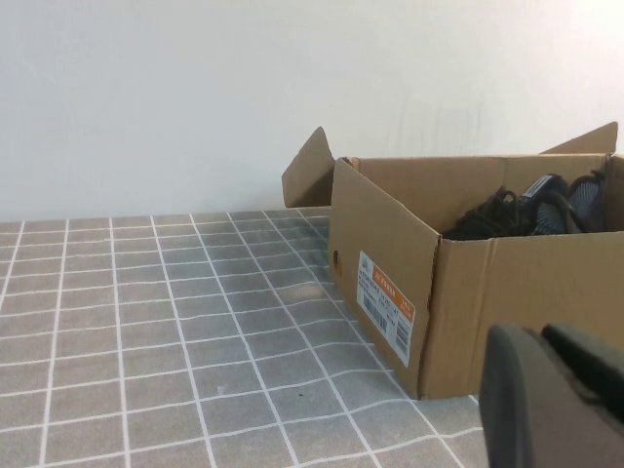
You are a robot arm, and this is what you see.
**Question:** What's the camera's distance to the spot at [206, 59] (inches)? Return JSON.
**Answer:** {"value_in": 27.0}

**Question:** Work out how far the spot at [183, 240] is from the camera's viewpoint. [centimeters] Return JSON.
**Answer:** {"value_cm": 68.0}

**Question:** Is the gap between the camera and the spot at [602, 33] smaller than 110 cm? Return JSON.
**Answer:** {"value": true}

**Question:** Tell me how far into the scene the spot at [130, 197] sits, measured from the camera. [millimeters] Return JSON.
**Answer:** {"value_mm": 725}

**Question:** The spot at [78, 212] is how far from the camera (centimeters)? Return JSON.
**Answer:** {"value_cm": 71.2}

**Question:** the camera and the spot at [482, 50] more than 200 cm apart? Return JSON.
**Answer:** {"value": false}

